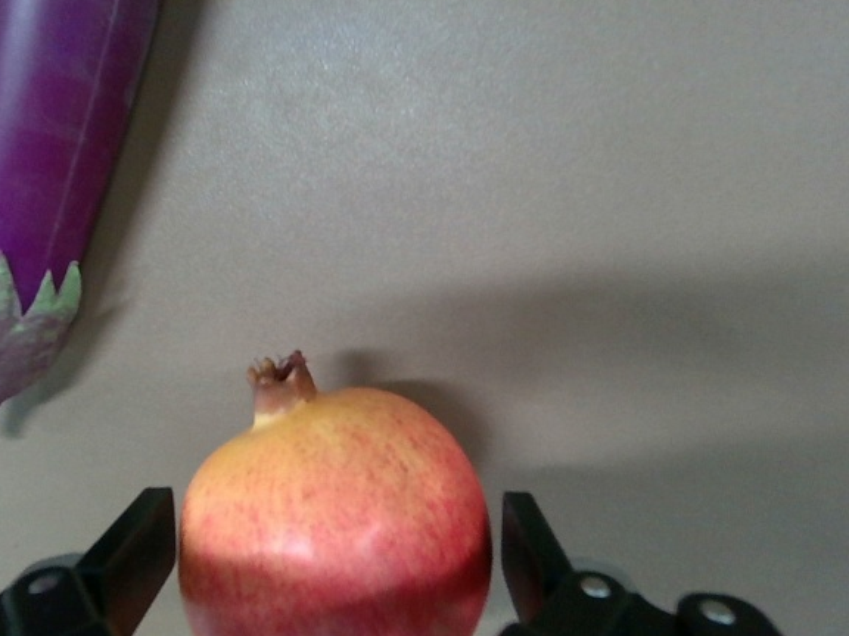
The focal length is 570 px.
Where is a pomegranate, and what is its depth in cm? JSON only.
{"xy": [336, 523], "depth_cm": 11.1}
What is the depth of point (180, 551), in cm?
12.3
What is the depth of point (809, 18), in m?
0.137
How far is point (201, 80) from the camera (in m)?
0.170
